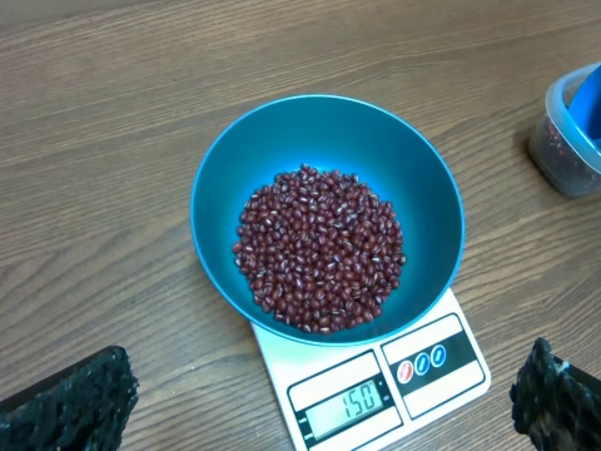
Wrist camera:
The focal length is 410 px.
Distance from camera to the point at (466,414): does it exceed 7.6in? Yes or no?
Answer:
yes
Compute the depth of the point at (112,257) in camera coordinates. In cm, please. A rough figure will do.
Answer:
33cm
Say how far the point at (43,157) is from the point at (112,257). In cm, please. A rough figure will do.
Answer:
11cm
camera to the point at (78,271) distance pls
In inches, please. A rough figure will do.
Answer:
13in
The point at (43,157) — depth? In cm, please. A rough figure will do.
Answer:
36cm
